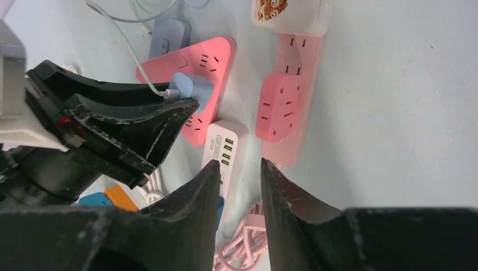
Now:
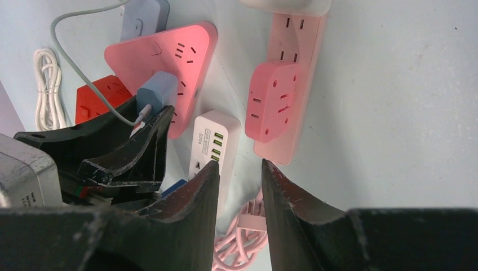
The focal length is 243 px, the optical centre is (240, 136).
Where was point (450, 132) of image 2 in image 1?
[434, 135]
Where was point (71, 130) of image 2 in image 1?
moved
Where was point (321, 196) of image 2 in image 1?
[323, 197]
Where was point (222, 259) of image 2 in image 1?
[229, 262]
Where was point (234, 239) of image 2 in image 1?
[240, 242]
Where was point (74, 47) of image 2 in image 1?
[98, 64]
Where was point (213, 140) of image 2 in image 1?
[224, 146]
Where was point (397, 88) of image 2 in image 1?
[386, 98]
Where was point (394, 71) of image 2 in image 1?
[383, 83]
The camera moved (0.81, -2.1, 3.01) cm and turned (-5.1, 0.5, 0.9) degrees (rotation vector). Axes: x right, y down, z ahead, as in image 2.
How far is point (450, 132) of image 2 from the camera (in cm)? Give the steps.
In image 1: (434, 135)
Lens distortion: small
Corrected for the turn = (434, 135) rotated by (5.1, -0.5, -0.9) degrees = (431, 110)
Parallax in y = 110 - 132 = -22 px
Pixels from centre = 110 - 136 = -26 px
Depth = (focal length * move down - pixels from centre * move ahead) / parallax = (243 * (-2.1) - (-26) * 3.01) / (-22) = (-510.3 - (-78.26)) / (-22) = -432.04 / (-22) = 19.6 cm
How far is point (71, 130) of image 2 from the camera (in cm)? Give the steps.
In image 1: it moved, so can't triangulate
Depth by eye ≈ 19.1 cm
